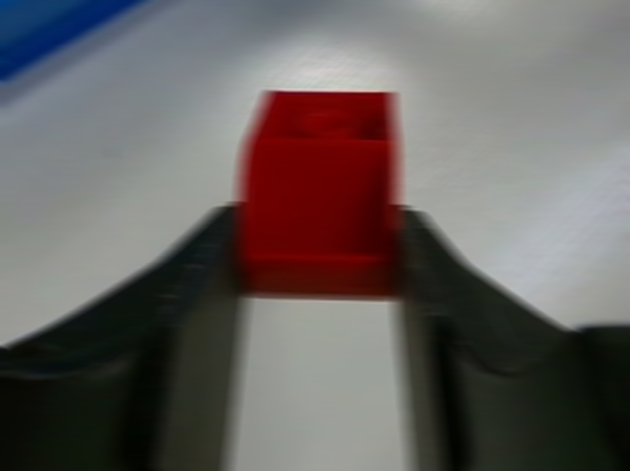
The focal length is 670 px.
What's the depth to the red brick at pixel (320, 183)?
5.5 in

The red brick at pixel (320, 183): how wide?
1.3 in

